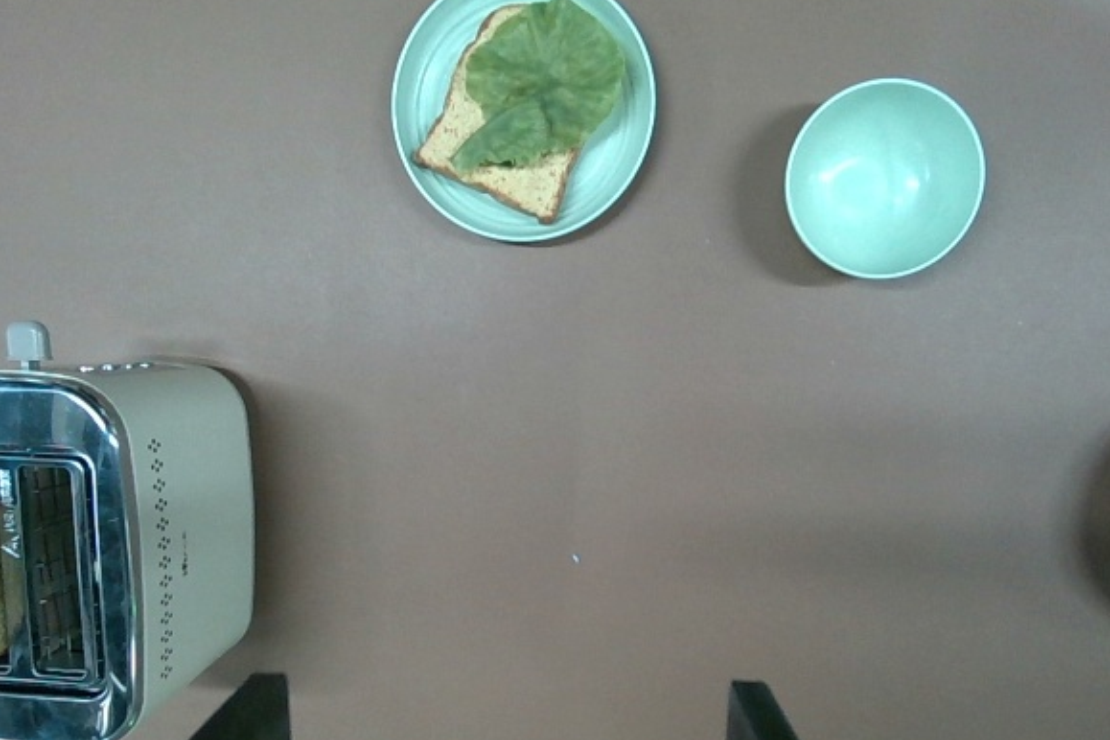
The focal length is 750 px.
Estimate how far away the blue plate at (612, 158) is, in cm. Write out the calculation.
True size: about 19.8 cm
Opposite edges: (392, 107), (654, 107)
Apparent size = 654 - 392 = 262 px
Depth = focal length * true size / apparent size = 750 * 19.8 / 262 = 56.7 cm
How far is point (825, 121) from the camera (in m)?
0.523
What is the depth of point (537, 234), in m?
0.571
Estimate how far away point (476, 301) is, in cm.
59.7
